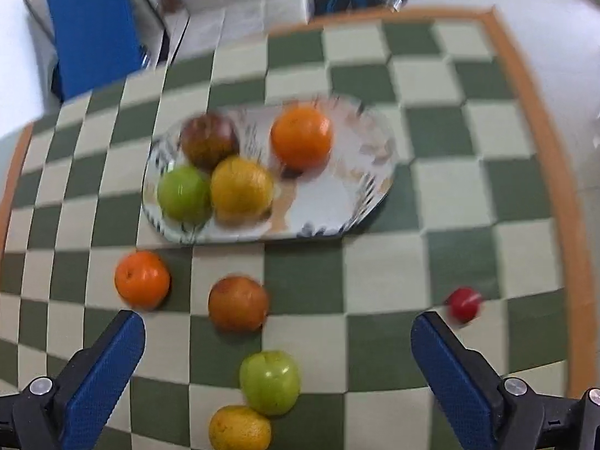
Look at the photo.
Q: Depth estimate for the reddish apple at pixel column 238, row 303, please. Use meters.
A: 0.285 meters.
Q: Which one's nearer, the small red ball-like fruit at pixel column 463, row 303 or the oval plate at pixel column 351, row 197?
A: The small red ball-like fruit.
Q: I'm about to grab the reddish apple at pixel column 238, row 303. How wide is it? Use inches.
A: 2.2 inches.
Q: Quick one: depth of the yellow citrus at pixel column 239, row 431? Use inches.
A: 9.7 inches.
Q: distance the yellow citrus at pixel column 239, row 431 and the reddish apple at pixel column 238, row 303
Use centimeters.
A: 11.4 centimeters.
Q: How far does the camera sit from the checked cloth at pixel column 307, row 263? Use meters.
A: 0.334 meters.
